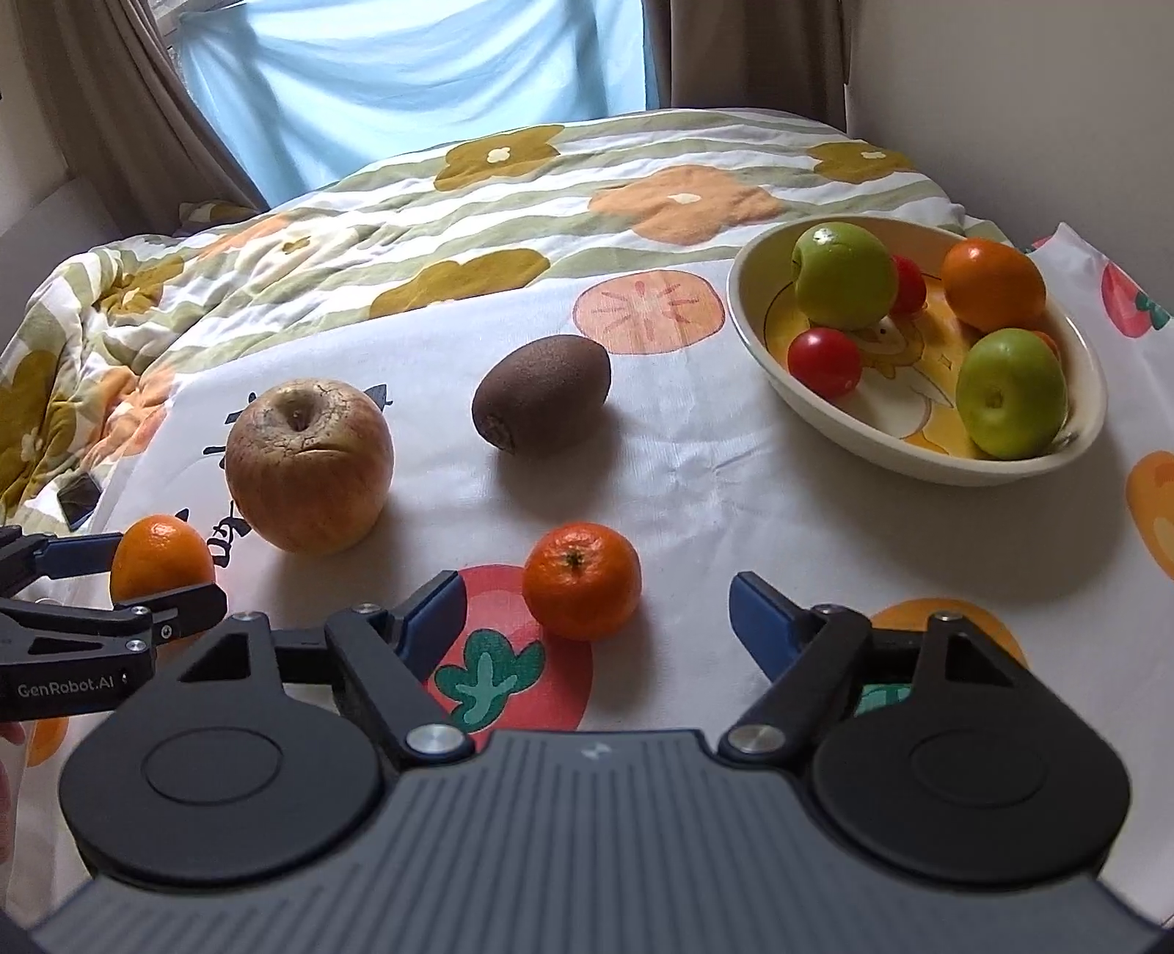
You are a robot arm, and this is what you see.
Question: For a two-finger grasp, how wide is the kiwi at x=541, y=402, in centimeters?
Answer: 6.5

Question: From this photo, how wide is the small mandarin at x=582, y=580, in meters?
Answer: 0.039

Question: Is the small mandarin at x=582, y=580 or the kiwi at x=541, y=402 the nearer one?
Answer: small mandarin

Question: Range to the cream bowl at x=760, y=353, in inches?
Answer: 8.3

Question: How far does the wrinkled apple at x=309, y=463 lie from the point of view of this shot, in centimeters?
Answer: 17.7

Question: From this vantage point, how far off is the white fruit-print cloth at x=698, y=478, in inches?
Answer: 8.6

